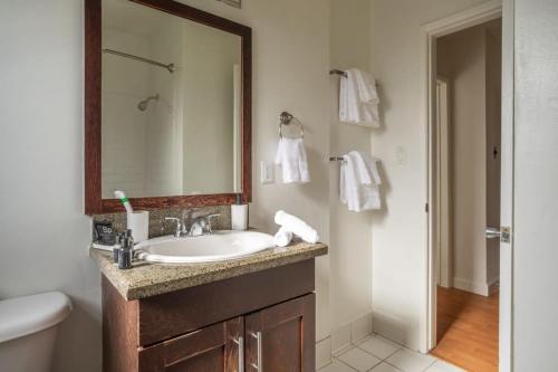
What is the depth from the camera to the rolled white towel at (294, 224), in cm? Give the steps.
Edge pixels: (274, 214), (319, 239)
Real size across the view ~ 19.7 cm
Size in pixels = sqrt((319 - 274)**2 + (239 - 214)**2) = 51 px
Focal length ~ 320 px
Distance = focal length * real size / size in pixels = 320 * 19.7 / 51 = 123.6 cm
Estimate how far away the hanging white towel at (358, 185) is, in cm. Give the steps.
Edge pixels: (358, 151), (358, 212)
Real size across the view ~ 38.0 cm
Size in pixels = 212 - 151 = 61 px
Distance = focal length * real size / size in pixels = 320 * 38.0 / 61 = 199.3 cm
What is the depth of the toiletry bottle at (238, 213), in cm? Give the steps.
Edge pixels: (239, 193), (239, 230)
Real size across the view ~ 17.1 cm
Size in pixels = 230 - 193 = 37 px
Distance = focal length * real size / size in pixels = 320 * 17.1 / 37 = 147.9 cm
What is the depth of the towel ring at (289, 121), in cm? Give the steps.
Edge pixels: (282, 111), (282, 137)
Real size across the view ~ 14.0 cm
Size in pixels = 137 - 111 = 26 px
Distance = focal length * real size / size in pixels = 320 * 14.0 / 26 = 172.3 cm
